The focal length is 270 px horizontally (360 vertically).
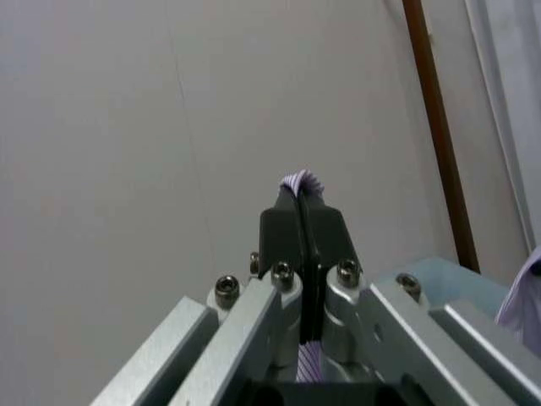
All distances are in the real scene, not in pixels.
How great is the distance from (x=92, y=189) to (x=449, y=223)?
1.058m

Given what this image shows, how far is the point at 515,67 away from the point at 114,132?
1.277 metres

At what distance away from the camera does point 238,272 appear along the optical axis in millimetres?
715

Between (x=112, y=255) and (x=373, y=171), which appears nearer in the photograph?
(x=112, y=255)

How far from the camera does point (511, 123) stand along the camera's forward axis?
3.351 ft

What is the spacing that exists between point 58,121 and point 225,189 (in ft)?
1.283

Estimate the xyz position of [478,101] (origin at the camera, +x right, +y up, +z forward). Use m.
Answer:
(0.800, 0.293, 1.032)

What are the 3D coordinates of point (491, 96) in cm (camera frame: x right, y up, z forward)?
(86.5, 31.2, 104.8)

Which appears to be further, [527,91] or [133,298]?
[527,91]

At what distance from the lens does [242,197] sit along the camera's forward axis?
731 mm

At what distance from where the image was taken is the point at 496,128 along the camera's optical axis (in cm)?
104.5

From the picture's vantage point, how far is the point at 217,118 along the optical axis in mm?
725

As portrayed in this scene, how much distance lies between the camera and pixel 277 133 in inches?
30.53

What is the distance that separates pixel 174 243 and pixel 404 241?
0.703 m

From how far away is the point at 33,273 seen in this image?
0.571 meters

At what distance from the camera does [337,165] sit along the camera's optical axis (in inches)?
32.64

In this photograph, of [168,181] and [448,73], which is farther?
[448,73]

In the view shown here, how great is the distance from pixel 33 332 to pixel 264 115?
0.645m

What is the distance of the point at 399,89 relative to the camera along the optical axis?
36.34 inches

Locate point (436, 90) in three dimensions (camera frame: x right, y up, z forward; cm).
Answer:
(58.3, 29.7, 93.8)
